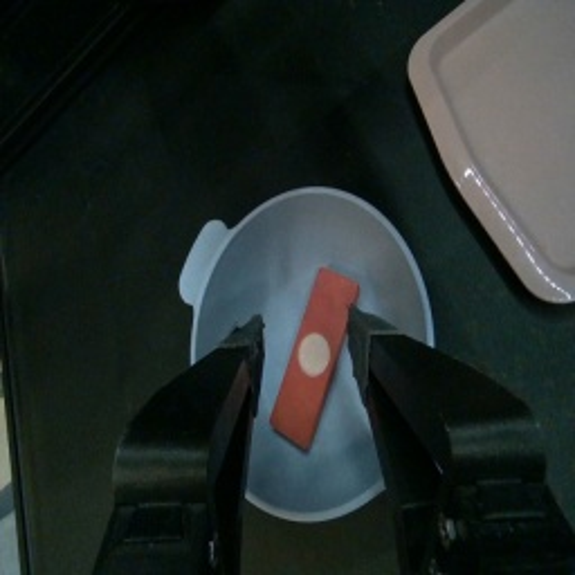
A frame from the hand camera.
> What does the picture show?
A black two-fingered gripper is positioned over a pale bowl holding a reddish block with a light dot, with part of a pinkish tray nearby on a dark surface.
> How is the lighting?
Dim, with dark surroundings
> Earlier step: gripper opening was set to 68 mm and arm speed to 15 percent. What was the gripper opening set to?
The gripper opening was set to 68 mm.
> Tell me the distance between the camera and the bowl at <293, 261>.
about 0.220 m
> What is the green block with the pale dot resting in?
The block with the pale dot is red-orange, not green, and it is resting in a bowl.
